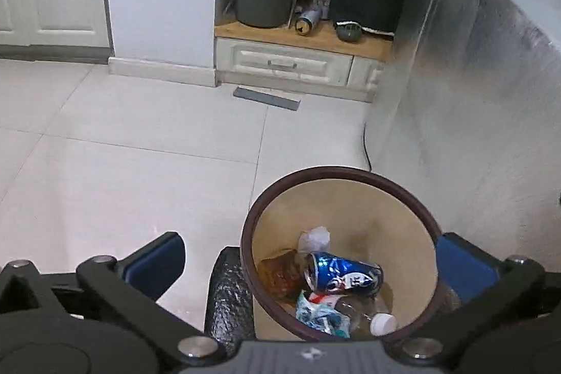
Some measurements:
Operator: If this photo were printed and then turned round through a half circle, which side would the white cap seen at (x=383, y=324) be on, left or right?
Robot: Left.
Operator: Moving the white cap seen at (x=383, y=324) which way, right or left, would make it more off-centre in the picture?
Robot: Right.
